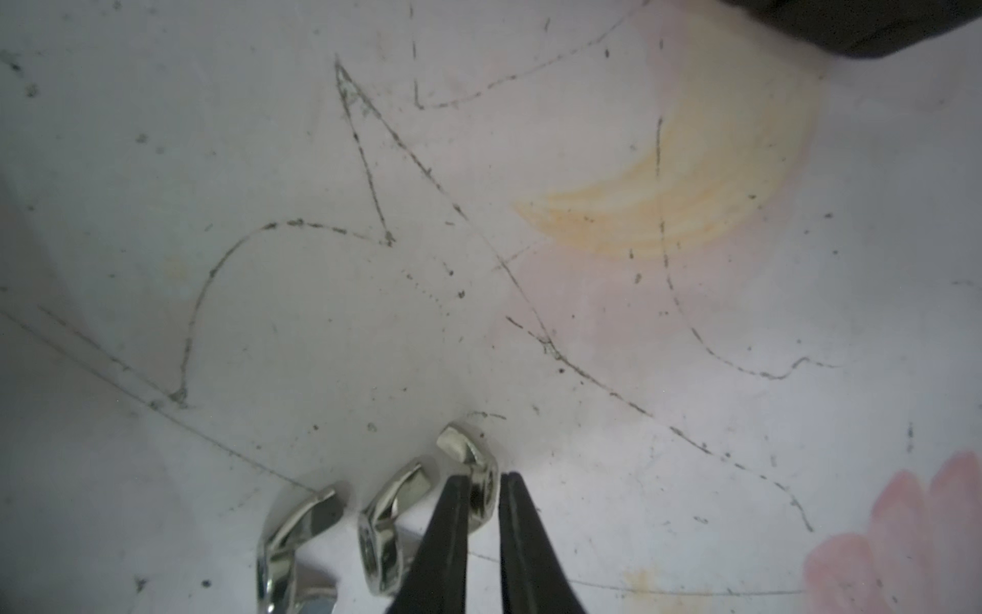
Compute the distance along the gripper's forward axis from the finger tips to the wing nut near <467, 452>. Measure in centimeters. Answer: 1.5cm
